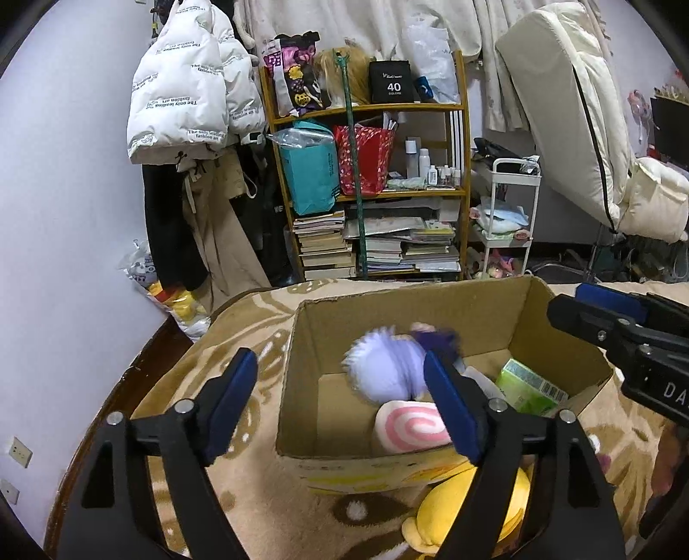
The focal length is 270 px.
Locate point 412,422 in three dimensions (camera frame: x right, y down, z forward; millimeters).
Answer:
(54, 107, 176)

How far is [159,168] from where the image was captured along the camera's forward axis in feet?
2.16

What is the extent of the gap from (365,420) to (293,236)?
85.1cm

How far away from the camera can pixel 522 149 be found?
2.953ft

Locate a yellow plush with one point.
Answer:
(444, 513)

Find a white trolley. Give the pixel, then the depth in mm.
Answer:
(508, 215), 805 mm

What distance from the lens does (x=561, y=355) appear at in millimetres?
178

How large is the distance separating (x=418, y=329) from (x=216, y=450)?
0.726 feet

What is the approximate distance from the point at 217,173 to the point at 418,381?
36.25 inches

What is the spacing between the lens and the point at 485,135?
37.32 inches

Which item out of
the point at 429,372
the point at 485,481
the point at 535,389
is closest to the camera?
the point at 485,481

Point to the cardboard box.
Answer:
(301, 344)

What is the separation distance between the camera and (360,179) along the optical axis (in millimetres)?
886

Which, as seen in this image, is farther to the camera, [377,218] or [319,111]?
[377,218]

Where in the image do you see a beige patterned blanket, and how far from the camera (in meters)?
[240,327], 0.420 meters

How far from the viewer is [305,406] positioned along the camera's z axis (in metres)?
0.20

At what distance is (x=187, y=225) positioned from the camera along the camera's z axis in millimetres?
789

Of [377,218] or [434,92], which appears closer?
[434,92]

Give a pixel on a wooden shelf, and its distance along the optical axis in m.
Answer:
(416, 194), 0.894 m

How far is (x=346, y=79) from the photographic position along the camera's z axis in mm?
697

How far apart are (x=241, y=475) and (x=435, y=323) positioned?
9.89 inches

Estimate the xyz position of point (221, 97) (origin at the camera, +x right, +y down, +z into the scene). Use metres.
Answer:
(-0.316, -0.490, 0.531)

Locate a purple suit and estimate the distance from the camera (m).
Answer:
(387,366), 0.234 m
